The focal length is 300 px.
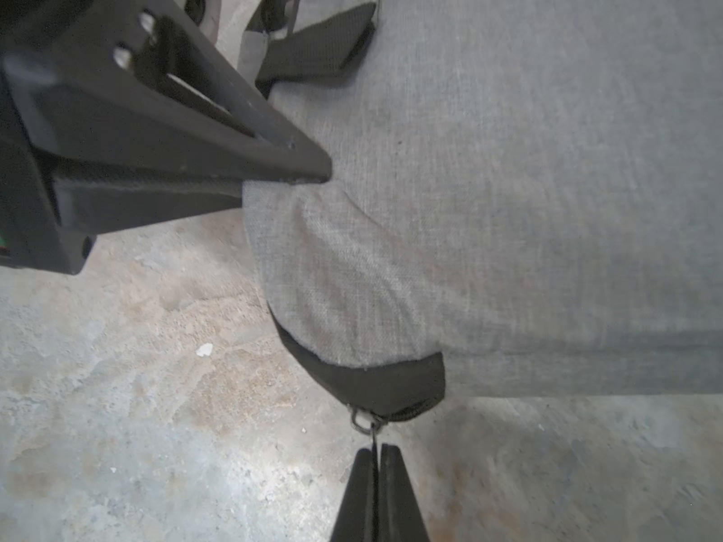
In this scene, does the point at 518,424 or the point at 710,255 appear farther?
the point at 518,424

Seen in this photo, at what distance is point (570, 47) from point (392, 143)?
87 millimetres

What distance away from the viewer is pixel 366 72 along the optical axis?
5.50 inches

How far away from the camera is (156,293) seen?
186 mm

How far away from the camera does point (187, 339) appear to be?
171mm

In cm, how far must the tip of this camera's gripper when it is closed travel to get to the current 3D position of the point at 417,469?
4.5

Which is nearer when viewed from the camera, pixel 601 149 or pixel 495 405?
pixel 601 149

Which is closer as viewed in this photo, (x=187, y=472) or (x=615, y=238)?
(x=615, y=238)

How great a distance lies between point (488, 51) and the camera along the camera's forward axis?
135mm

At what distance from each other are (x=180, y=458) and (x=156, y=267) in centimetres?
10.3

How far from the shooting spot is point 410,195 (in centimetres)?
11.1

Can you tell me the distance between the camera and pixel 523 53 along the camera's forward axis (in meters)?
0.13

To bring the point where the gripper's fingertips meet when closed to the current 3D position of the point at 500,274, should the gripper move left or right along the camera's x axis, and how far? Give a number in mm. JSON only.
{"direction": "right", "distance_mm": 37}

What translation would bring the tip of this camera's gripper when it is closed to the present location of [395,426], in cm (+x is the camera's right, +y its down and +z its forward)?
(0.8, 1.2, 4.0)

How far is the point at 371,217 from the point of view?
109 millimetres

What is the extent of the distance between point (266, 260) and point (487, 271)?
2.98 inches

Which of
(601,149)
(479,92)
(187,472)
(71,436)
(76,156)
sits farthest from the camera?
(71,436)

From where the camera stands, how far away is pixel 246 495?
0.453ft

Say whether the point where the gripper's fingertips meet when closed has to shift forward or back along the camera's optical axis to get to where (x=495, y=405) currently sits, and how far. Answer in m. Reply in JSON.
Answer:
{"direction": "forward", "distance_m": 0.034}

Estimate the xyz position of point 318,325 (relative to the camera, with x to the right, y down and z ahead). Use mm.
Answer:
(-14, 17, 102)

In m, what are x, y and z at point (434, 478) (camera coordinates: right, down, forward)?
(0.031, 0.081, 0.123)

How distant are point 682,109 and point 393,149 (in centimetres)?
10.5

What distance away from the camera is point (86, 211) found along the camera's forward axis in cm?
10.2

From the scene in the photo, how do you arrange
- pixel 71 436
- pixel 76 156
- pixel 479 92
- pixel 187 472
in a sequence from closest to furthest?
pixel 76 156 → pixel 479 92 → pixel 187 472 → pixel 71 436

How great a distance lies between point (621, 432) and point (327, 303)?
0.13 m

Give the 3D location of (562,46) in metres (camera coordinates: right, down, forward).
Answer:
(0.086, -0.090, 0.126)

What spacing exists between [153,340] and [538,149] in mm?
208
